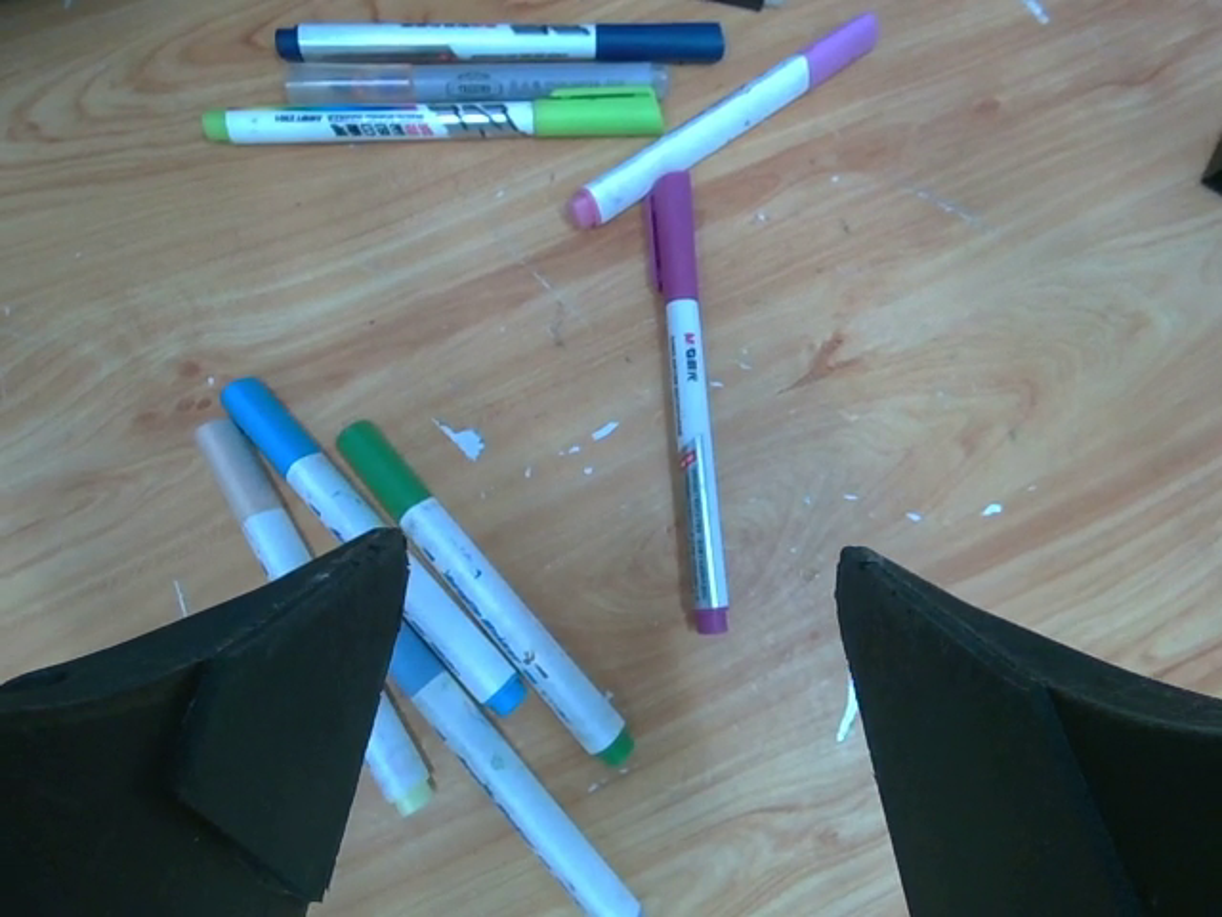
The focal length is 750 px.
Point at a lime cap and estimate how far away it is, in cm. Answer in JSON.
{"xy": [600, 109], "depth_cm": 23.4}
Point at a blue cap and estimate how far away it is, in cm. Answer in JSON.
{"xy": [249, 400], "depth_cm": 21.3}
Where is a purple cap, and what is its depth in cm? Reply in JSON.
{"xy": [669, 205], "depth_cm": 23.1}
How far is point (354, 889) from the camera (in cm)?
20.5
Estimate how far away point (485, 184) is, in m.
0.238
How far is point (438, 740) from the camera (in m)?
0.212
